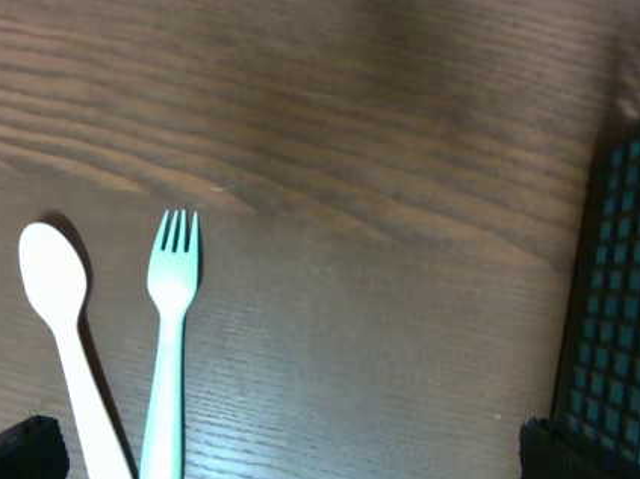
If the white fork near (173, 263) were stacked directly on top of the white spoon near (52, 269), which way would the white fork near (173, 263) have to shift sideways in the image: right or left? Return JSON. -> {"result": "left"}
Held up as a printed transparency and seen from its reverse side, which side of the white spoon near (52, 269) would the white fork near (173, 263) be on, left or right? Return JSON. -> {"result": "left"}
